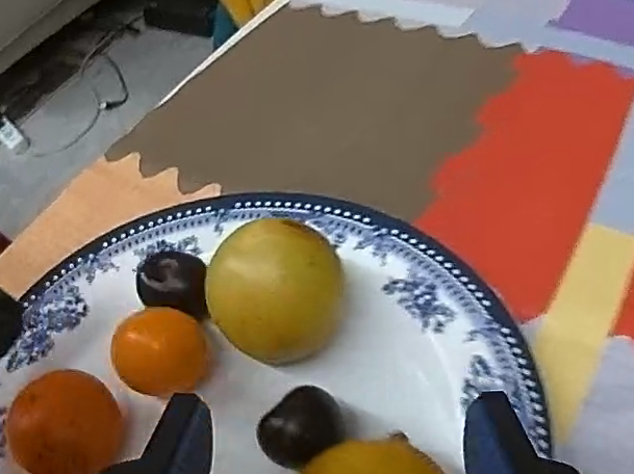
Q: Suppose the arm on whichever side of the frame is closer handles the blue-and-white plate at pixel <431, 290>. Is that the left-side arm?
1. no
2. yes
A: 1
Q: If the blue-and-white plate at pixel <431, 290> were pushed to the left in the image, would it end up nearer the photo's centre?
1. yes
2. no
A: 1
